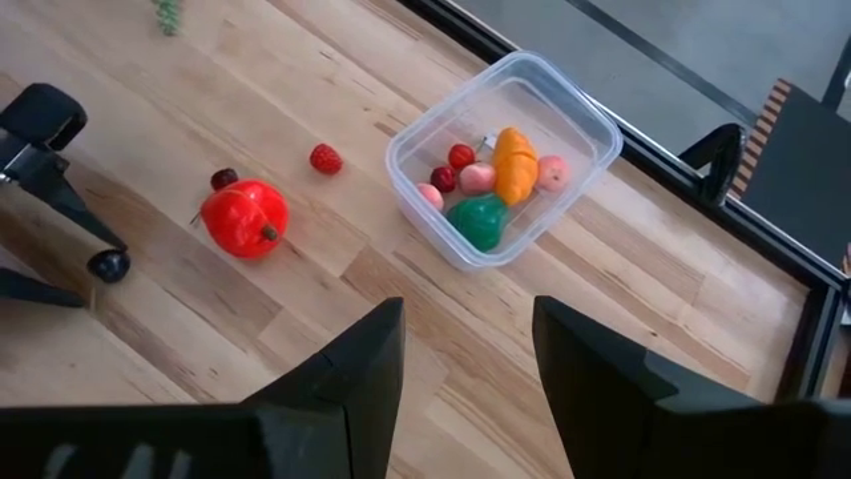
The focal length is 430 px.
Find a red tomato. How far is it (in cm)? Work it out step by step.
Position in the image: (243, 210)
Edge pixels: (213, 237), (283, 199)
Size in the image = √((283 - 213)² + (237 - 199)²) = 80 px
Real size ≈ 5.7 cm
Distance = focal length × real size / size in the image = 430 × 5.7 / 80 = 30.6 cm
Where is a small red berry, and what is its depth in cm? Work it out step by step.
Position in the image: (326, 160)
Edge pixels: (315, 149), (337, 172)
Size in the image = √((337 - 315)² + (172 - 149)²) = 32 px
Real size ≈ 2.7 cm
Distance = focal length × real size / size in the image = 430 × 2.7 / 32 = 36.3 cm
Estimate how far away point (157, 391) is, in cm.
30.7
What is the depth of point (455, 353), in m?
0.354
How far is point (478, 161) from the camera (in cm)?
41.5
